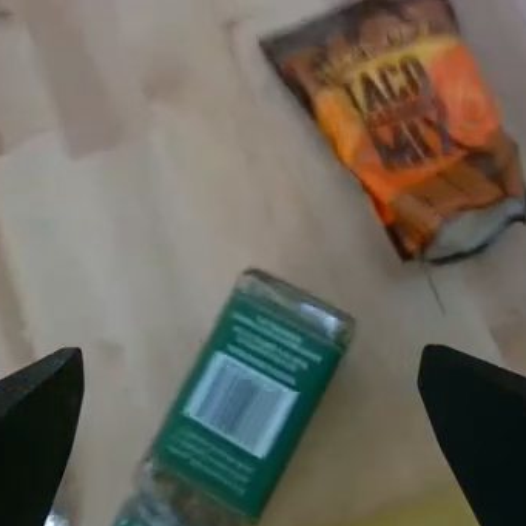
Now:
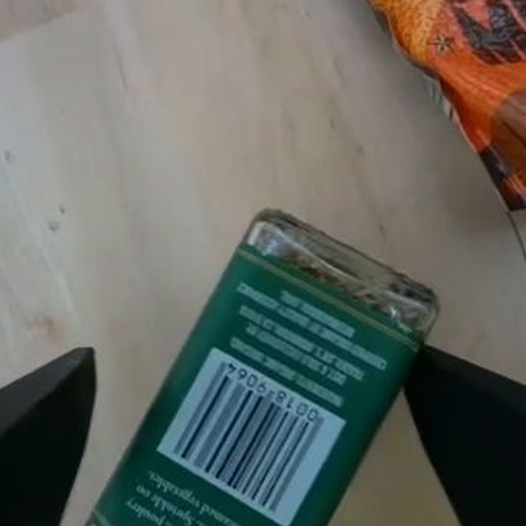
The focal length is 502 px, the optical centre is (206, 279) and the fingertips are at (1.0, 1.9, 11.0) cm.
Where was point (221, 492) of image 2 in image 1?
[222, 438]
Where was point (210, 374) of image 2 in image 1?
[215, 367]
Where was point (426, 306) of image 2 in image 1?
[345, 324]
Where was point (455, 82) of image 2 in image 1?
[370, 181]
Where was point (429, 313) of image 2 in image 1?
[348, 328]
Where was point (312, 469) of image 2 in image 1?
[277, 422]
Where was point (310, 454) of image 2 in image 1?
[276, 413]
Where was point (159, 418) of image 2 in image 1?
[185, 395]
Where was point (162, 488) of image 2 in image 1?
[187, 436]
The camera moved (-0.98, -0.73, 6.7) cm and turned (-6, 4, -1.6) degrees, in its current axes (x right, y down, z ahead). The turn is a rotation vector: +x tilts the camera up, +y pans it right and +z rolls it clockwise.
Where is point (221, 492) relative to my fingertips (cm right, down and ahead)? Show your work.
In image 1: (222, 438)
Lens distortion: small
With the camera's turn undone = (222, 438) rotated by (6, -4, 1.6) degrees = (183, 382)
Shift in y = 382 − 492 = -110 px
Pixels from centre = 382 − 279 = 103 px
Depth = (focal length × move down − pixels from centre × move ahead) ÷ shift = (502 × (-0.73) − 103 × 6.7) ÷ (-110) = (-366.46 − 690.1) ÷ (-110) = -1056.56 ÷ (-110) = 9.6 cm
Right of the camera = (x − centre x) × depth ÷ focal length = (221 − 206) × 9.6 ÷ 502 = 0.3 cm
Down from the camera = (y − centre y) × depth ÷ focal length = (492 − 279) × 9.6 ÷ 502 = 4.1 cm
Offset = (right, down, depth) − fingertips = (0.3, 4.1, 9.6) − (1.0, 1.9, 11.0) = (-0.7, 2.2, -1.4) cm
Between the fingers? maybe
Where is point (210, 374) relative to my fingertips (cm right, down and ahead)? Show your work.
In image 1: (215, 367)
Lens distortion: small
With the camera's turn undone = (215, 367) rotated by (6, -4, 1.6) degrees = (178, 313)
Shift in y = 313 − 374 = -61 px
Pixels from centre = 313 − 279 = 34 px
Depth = (focal length × move down − pixels from centre × move ahead) ÷ shift = (502 × (-0.73) − 34 × 6.7) ÷ (-61) = (-366.46 − 227.8) ÷ (-61) = -594.26 ÷ (-61) = 9.7 cm
Right of the camera = (x − centre x) × depth ÷ focal length = (210 − 206) × 9.7 ÷ 502 = 0.1 cm
Down from the camera = (y − centre y) × depth ÷ focal length = (374 − 279) × 9.7 ÷ 502 = 1.8 cm
Offset = (right, down, depth) − fingertips = (0.1, 1.8, 9.7) − (1.0, 1.9, 11.0) = (-0.9, -0.1, -1.3) cm
Between the fingers? yes
